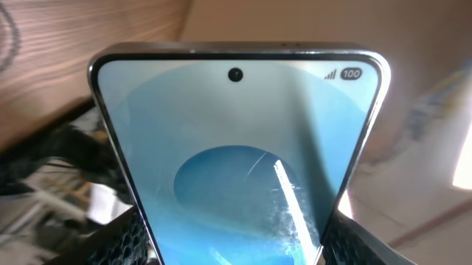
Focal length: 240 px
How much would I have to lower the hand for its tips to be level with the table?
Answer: 288 millimeters.
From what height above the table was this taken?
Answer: 264 millimeters.
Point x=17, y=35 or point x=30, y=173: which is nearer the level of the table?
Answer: Point x=17, y=35.
